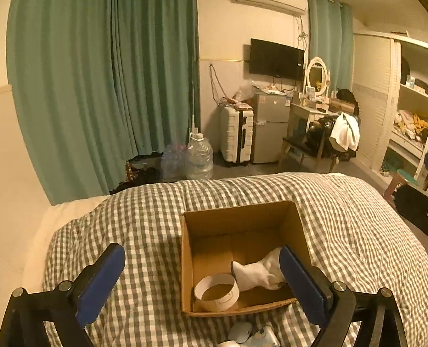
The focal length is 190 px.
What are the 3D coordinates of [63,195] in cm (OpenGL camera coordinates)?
(-79.1, -10.1, -79.3)

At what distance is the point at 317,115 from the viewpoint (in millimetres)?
1891

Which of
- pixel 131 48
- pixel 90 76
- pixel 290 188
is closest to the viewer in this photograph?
pixel 290 188

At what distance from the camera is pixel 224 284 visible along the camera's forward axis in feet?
1.08

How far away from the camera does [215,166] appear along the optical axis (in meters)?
2.10

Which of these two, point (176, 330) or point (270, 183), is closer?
point (176, 330)

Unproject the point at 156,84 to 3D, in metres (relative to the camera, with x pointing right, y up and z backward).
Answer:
(-0.613, 0.990, -1.897)

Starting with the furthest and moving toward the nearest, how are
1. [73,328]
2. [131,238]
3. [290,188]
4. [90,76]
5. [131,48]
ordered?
[131,48] > [90,76] > [290,188] > [131,238] > [73,328]

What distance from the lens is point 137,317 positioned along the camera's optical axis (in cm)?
23.7

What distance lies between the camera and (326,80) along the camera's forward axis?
2.03 m

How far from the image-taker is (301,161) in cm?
215.1

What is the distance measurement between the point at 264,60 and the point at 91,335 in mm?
2459

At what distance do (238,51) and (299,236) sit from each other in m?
2.15

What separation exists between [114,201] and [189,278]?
0.28m

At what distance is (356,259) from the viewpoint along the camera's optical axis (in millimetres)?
343

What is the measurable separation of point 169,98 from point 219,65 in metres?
0.68

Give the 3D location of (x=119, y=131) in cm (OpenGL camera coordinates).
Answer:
(-100.4, 47.4, -187.6)

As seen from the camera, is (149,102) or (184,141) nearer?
(149,102)

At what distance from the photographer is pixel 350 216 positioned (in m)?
0.48

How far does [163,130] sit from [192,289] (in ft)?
6.86

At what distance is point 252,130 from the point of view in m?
1.99

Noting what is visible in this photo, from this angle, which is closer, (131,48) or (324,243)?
(324,243)

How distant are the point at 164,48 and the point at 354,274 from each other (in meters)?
2.23
